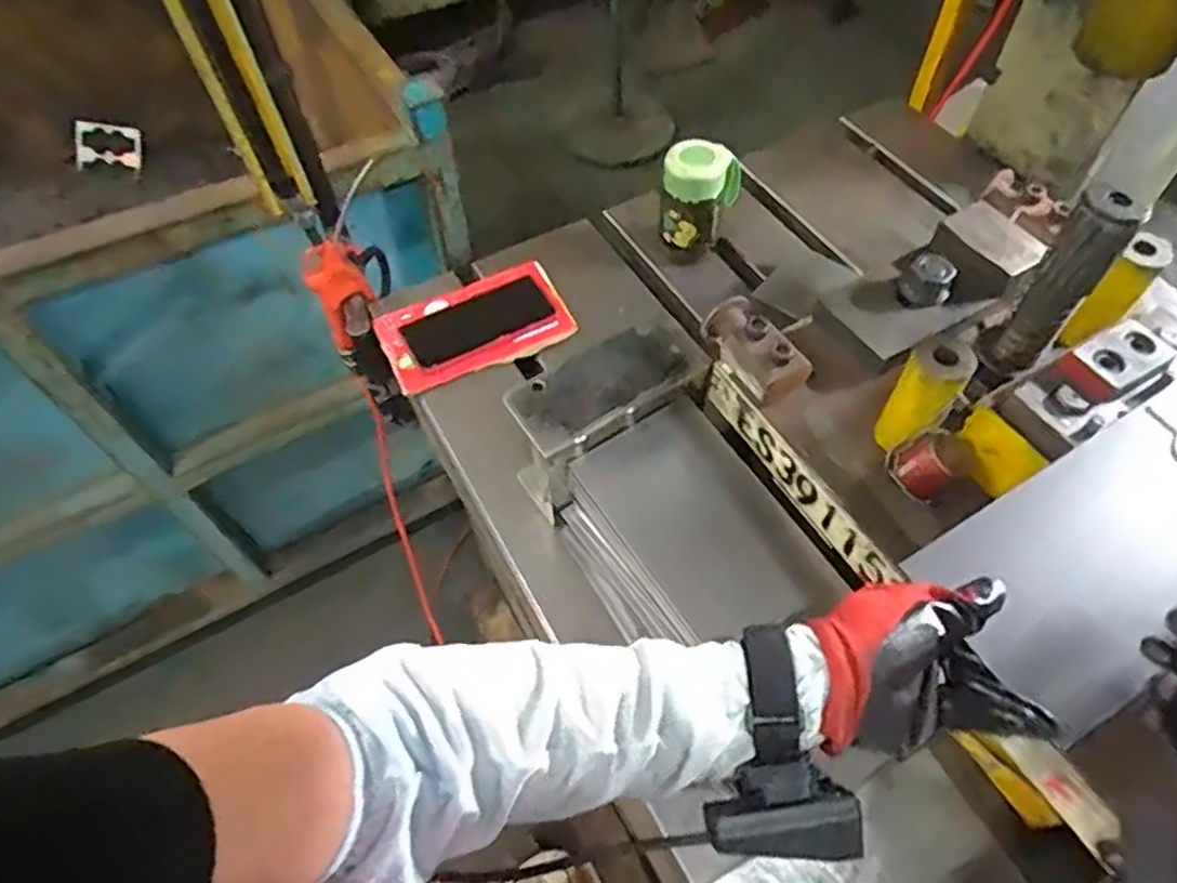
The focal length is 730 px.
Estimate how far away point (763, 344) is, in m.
0.561
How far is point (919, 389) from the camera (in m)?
0.494
